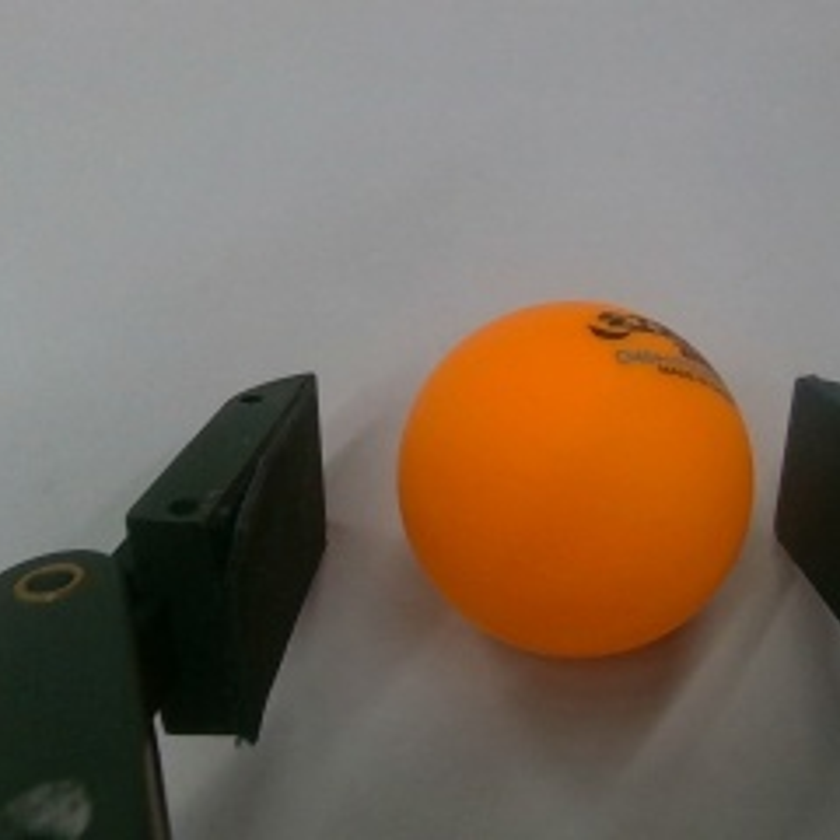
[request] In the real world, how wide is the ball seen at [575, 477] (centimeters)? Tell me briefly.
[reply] Measured across, the ball seen at [575, 477] comes to 3.7 centimetres.
